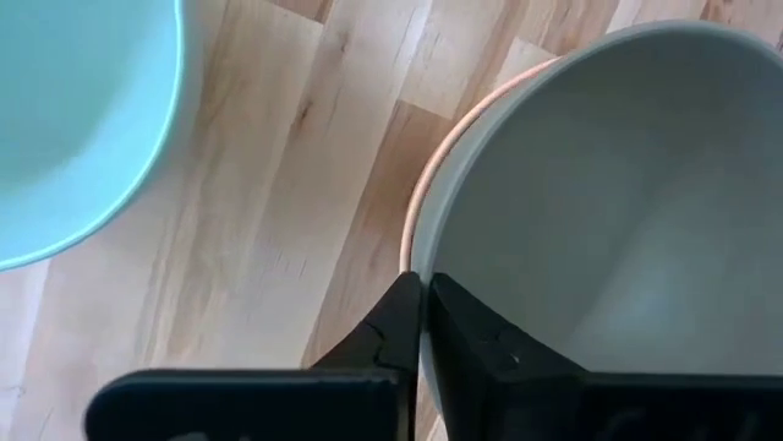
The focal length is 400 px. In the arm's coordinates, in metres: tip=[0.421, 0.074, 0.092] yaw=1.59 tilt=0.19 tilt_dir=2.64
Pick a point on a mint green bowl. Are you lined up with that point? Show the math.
Mint green bowl: at (102, 69)
Spot straight below the gripper: (394, 224)
Error right in the image ~ -0.137 m
Error up in the image ~ 0.078 m
Image right, in the arm's axes = (cos(yaw), sin(yaw)) = (cos(1.59), sin(1.59)) = (-0.019, 1.000)
Image up, in the arm's axes = (-sin(yaw), cos(yaw)) = (-1.000, -0.019)
Move = error right * image right + error up * image up = -0.137 * (-0.019, 1.000) + 0.078 * (-1.000, -0.019) = (-0.075, -0.138) m
New position = tip + move = (0.421, 0.074) + (-0.075, -0.138) = (0.346, -0.064) m
Length of the move = sqrt((-0.075)**2 + (-0.138)**2) = 0.157 m
Lined up (within 0.02 m)? 0.157 >= 0.02, so no
